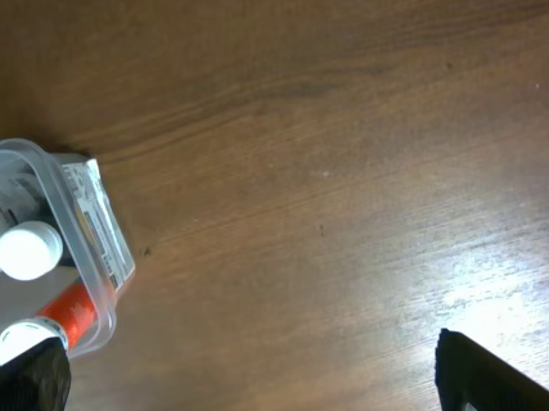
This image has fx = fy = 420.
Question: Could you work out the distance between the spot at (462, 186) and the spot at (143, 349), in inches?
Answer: I get 11.4in.

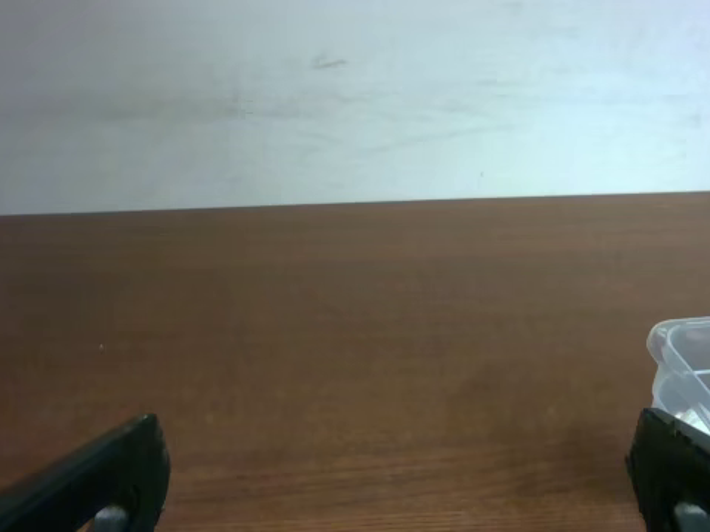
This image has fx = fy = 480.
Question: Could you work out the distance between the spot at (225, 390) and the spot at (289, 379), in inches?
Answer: I get 1.8in.

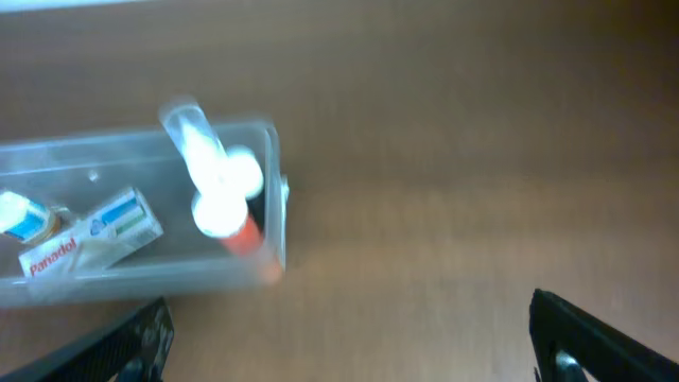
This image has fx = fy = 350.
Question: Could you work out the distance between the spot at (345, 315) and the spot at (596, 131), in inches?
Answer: I get 14.2in.

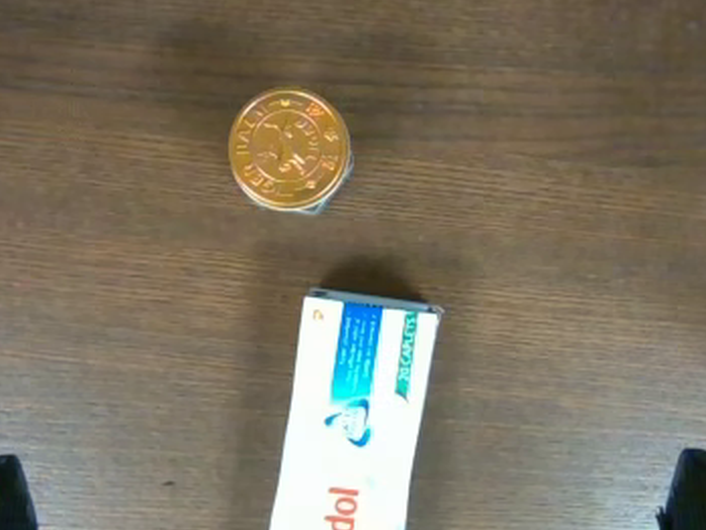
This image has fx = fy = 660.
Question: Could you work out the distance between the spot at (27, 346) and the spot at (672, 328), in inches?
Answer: I get 10.3in.

